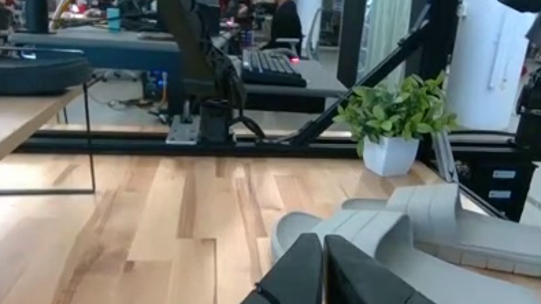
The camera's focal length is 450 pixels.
Which is nearer to us in this shot, the grey-green slide at (456, 233) or the spot at pixel (170, 169)? Tell me briefly.
The grey-green slide at (456, 233) sits closer.

Which is the more distant of the plant at (395, 123) and the spot at pixel (36, 214)? Tell me briefly.
The plant at (395, 123) is further.

Check whether the spot at pixel (301, 136) lies at a greater depth than the spot at pixel (364, 194). (yes/no)
Yes.

So how far away from us is the spot at pixel (404, 92) in this picture? Report lengths in metres. Tell me briefly.
It's roughly 0.657 metres from the lens.

